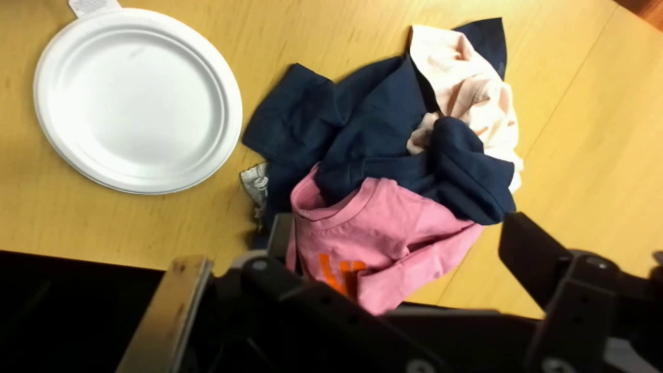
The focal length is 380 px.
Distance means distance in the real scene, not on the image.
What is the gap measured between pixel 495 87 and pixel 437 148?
4.01 inches

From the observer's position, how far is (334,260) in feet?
1.287

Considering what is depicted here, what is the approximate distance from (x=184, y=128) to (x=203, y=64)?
67 millimetres

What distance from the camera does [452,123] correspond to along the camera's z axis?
367mm

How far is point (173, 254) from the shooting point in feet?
1.441

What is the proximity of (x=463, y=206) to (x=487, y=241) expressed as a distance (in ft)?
0.799

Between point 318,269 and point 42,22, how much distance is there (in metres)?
0.329

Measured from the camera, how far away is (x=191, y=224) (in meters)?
0.429

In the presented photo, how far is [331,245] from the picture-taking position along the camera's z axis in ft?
1.254

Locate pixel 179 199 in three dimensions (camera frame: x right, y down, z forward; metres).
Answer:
(-0.166, 0.012, 0.413)

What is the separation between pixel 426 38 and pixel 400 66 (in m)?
0.040

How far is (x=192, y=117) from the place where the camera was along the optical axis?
37.5 centimetres

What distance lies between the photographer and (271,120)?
0.393 meters

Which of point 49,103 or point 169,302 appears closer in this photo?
point 169,302

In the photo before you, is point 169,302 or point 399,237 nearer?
point 169,302

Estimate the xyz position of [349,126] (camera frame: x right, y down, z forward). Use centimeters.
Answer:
(1.7, -6.1, 38.1)

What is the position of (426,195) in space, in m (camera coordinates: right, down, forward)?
(0.088, 0.007, 0.359)

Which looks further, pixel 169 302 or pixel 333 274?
pixel 333 274

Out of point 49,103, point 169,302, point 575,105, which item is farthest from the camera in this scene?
point 575,105

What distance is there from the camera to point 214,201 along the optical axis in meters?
0.424

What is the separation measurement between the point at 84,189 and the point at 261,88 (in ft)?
0.674

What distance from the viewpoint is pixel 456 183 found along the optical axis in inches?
13.79

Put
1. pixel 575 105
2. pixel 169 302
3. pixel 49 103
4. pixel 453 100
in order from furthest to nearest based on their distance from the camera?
pixel 575 105
pixel 453 100
pixel 49 103
pixel 169 302
